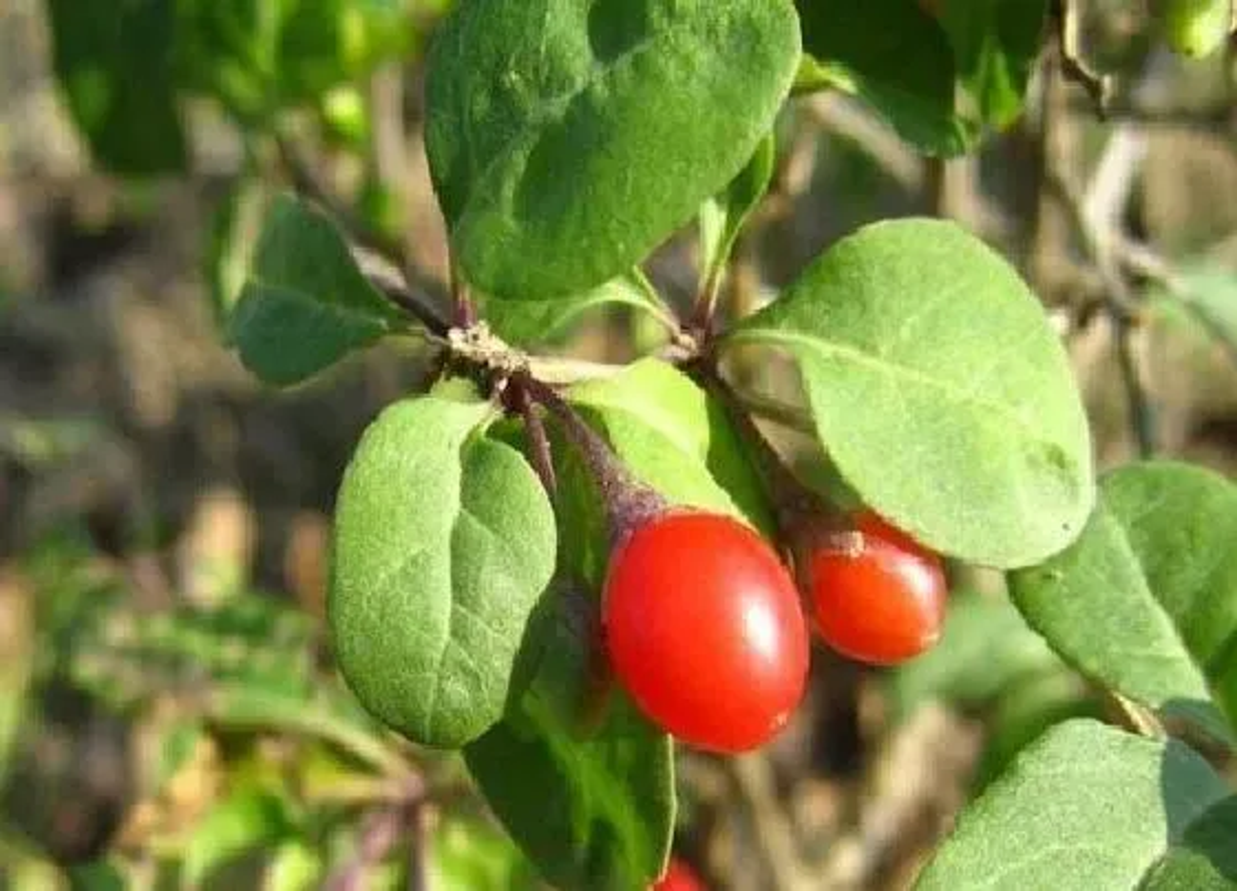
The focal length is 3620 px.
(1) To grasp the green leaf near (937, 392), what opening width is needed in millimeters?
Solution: The green leaf near (937, 392): about 14 millimetres.
